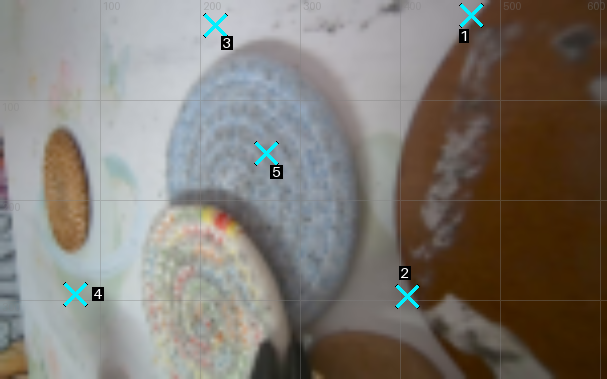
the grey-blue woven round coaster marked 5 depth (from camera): 99 mm
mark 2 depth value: 79 mm
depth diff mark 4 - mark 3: 129 mm
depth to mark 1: 72 mm
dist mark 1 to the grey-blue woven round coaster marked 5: 68 mm
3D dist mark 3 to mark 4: 291 mm
